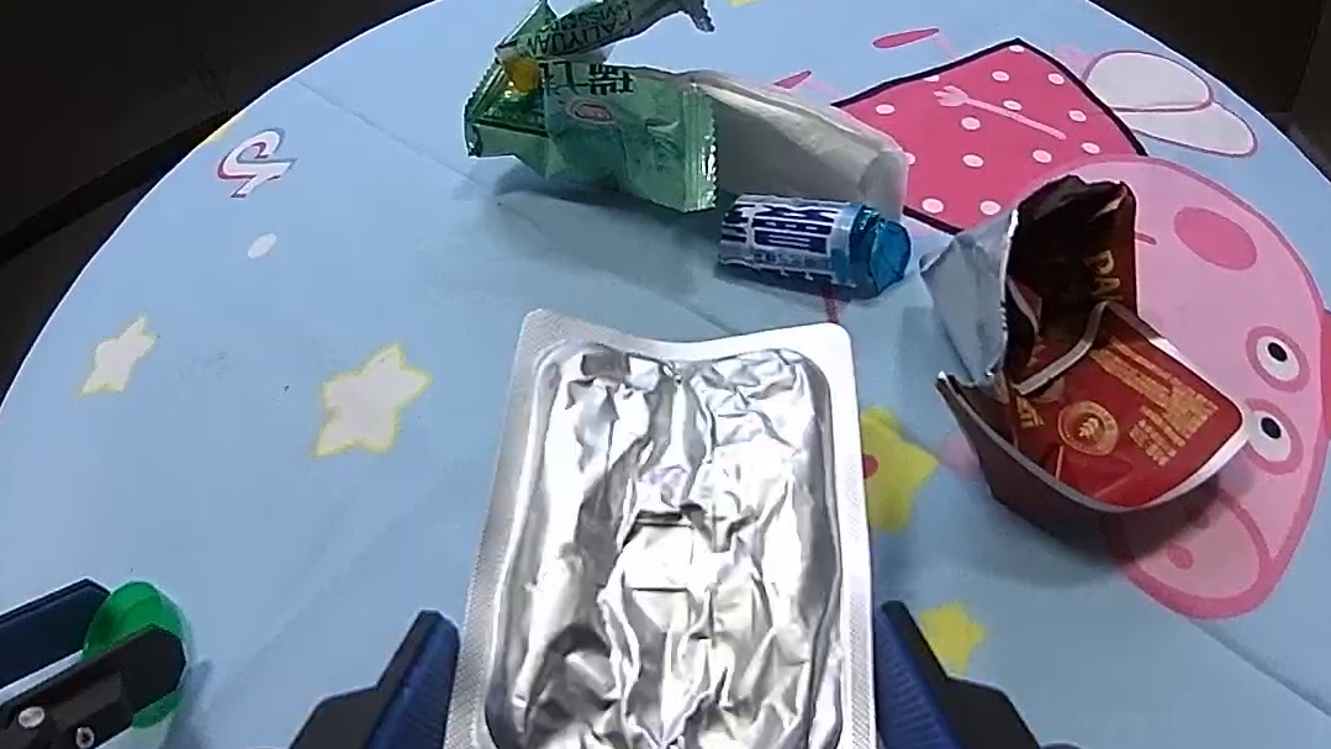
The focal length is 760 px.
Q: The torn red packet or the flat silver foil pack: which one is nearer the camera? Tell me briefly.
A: The flat silver foil pack sits closer.
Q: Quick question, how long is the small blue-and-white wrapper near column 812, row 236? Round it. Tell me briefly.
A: Around 2 inches long.
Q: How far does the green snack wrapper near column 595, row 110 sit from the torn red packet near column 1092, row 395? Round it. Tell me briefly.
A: approx 6 inches
